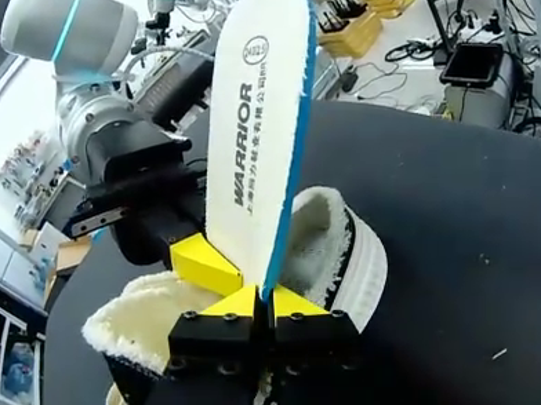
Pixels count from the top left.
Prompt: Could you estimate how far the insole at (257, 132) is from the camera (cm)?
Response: approx. 10.3 centimeters

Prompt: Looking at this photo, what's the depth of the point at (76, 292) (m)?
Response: approx. 0.475 meters

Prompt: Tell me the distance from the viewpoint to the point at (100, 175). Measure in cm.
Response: approx. 19.2 centimeters

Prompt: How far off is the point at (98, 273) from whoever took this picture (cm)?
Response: approx. 44.9 centimeters

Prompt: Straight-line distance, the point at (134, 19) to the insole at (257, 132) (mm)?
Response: approx. 263 millimeters

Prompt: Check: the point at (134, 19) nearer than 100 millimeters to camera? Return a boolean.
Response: false

